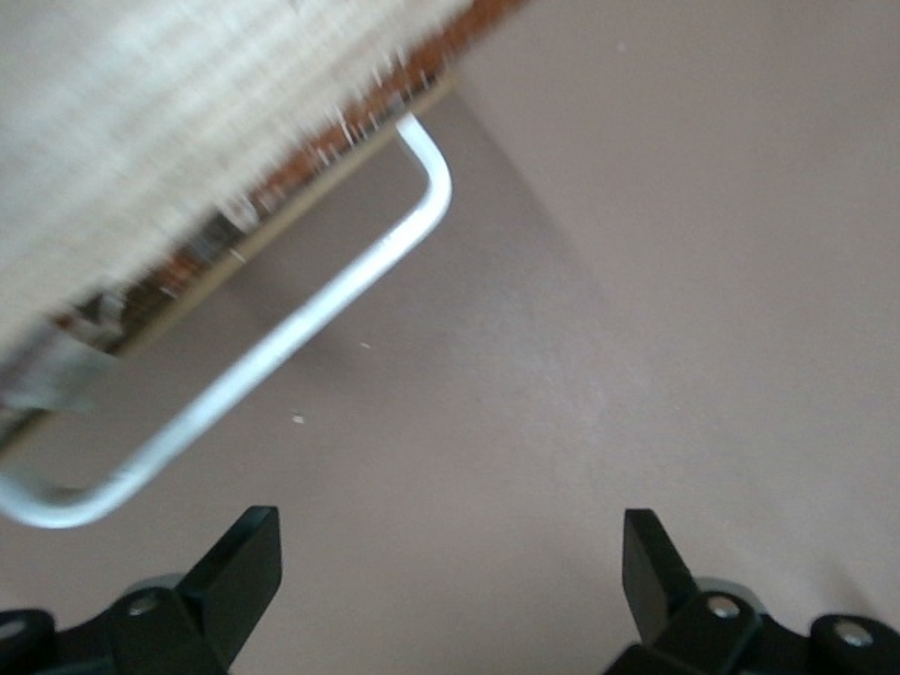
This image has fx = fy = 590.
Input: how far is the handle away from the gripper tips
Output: Looks like 0.136 meters.
